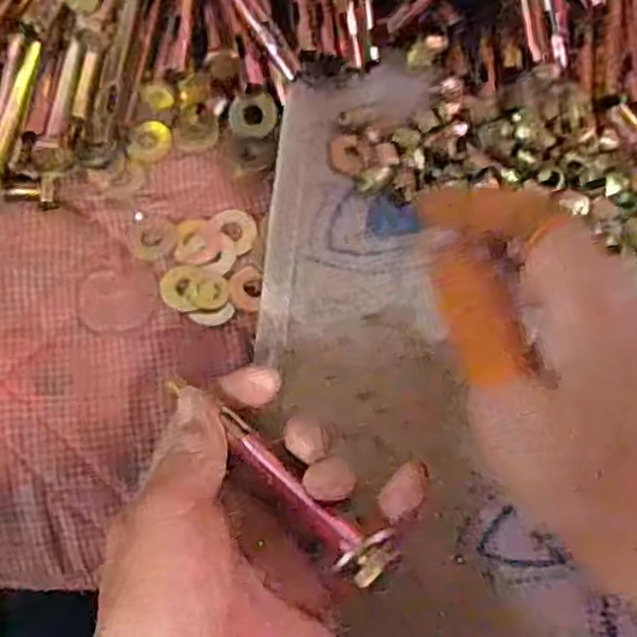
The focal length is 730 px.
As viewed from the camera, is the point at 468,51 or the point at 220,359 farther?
the point at 468,51

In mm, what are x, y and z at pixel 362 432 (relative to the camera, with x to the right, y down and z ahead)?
(16, 47, 305)

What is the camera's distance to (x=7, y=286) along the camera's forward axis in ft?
1.04

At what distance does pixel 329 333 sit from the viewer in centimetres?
32.0

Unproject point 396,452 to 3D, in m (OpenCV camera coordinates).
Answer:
(0.029, 0.054, 0.304)

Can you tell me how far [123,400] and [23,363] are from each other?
0.156 feet

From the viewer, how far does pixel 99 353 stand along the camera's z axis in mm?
308

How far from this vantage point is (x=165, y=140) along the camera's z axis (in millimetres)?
365

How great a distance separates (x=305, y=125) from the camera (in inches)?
14.16

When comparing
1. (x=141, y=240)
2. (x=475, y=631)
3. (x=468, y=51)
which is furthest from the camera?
(x=468, y=51)

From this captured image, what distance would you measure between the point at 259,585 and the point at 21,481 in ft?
0.37

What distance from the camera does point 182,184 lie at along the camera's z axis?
1.167 feet

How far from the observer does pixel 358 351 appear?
12.65 inches

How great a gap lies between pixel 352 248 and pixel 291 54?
0.326 ft

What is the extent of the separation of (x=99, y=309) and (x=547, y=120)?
237 mm

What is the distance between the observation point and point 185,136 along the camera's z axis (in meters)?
0.37

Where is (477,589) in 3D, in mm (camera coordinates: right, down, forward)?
(61, 108, 302)

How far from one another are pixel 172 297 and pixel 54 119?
0.11 metres

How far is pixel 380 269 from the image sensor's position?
33.6 cm

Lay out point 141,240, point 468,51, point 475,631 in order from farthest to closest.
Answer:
1. point 468,51
2. point 141,240
3. point 475,631

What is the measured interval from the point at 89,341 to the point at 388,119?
18.3cm

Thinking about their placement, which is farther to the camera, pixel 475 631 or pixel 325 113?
pixel 325 113

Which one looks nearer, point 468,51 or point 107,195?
point 107,195
